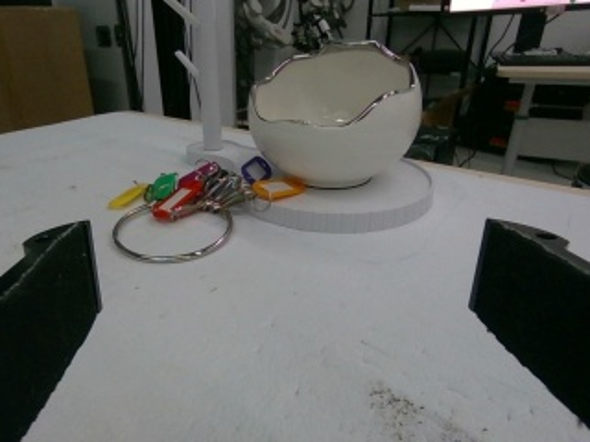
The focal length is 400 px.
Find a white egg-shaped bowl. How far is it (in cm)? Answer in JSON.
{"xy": [334, 104], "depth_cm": 36.4}
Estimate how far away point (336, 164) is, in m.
0.290
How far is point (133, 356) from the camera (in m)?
0.176
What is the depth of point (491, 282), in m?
0.085
